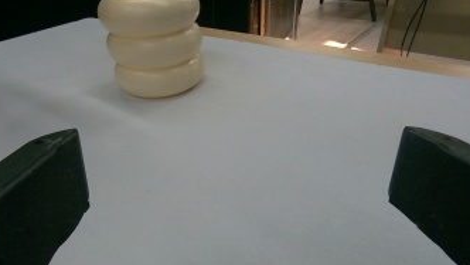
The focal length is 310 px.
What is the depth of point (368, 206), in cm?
19.0
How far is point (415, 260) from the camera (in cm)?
15.8
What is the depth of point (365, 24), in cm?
282.8
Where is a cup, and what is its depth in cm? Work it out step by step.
Position in the image: (152, 40)
Endpoints: (106, 43), (201, 38)
Size in the image = √((201 - 106)² + (43 - 38)²) = 95 px
True size ≈ 9.7 cm
Depth = focal length · true size / size in the image = 310 · 9.7 / 95 = 31.7 cm
